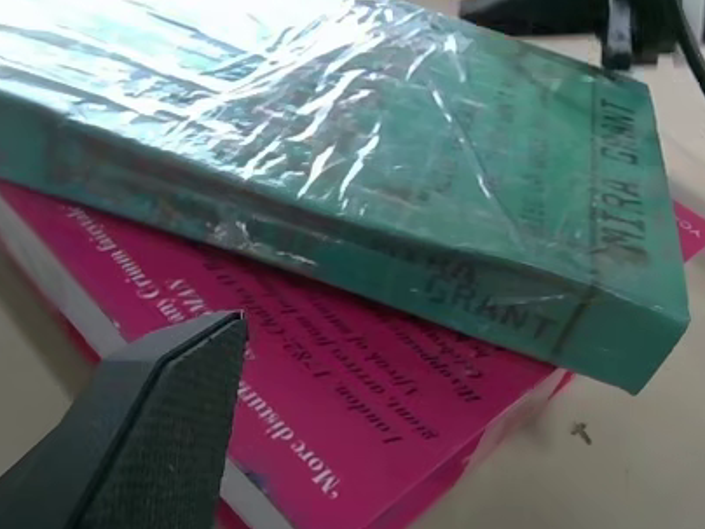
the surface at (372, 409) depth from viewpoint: 6.0 inches
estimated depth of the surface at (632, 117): 9.3 inches
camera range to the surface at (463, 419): 6.1 inches
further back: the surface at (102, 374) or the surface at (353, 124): the surface at (353, 124)
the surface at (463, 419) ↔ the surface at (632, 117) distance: 5.6 inches
